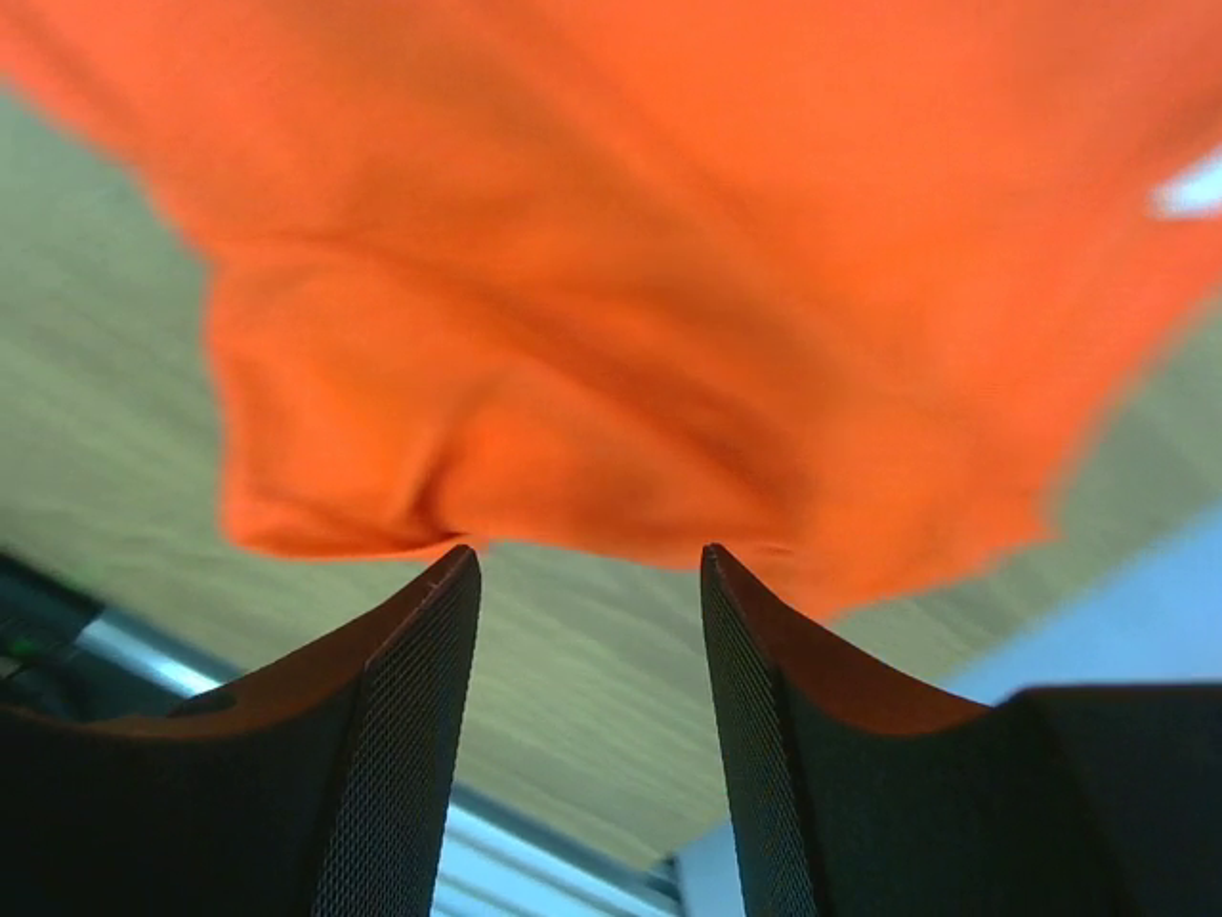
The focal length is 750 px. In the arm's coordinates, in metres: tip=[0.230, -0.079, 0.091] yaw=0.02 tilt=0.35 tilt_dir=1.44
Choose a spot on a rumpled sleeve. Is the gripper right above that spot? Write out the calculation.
Rumpled sleeve: at (575, 344)
Going straight down, the gripper lands at: (578, 395)
Error right in the picture ~ -0.001 m
Error up in the picture ~ 0.016 m
Picture right, in the arm's axes = (cos(yaw), sin(yaw)) = (cos(0.02), sin(0.02)) = (1.000, 0.020)
Picture up, in the arm's axes = (-sin(yaw), cos(yaw)) = (-0.020, 1.000)
Move = error right * picture right + error up * picture up = -0.001 * (1.000, 0.020) + 0.016 * (-0.020, 1.000) = (-0.001, 0.016) m
Goal = tip + move = (0.230, -0.079) + (-0.001, 0.016) = (0.229, -0.063) m
Length of the move = sqrt((-0.001)**2 + 0.016**2) = 0.016 m
Lined up (within 0.02 m)? 0.016 < 0.02, so yes
